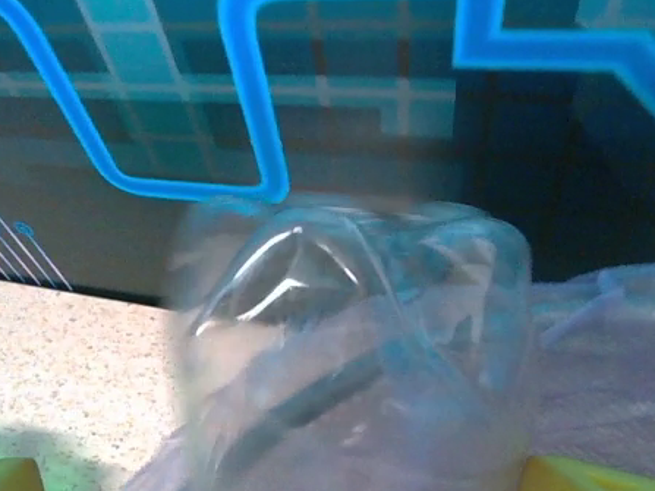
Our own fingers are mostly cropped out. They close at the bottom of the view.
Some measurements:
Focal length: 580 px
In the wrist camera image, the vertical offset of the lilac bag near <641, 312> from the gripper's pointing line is 1.0 centimeters up.
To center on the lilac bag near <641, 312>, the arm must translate right.
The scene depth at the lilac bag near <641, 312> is 12.4 centimeters.
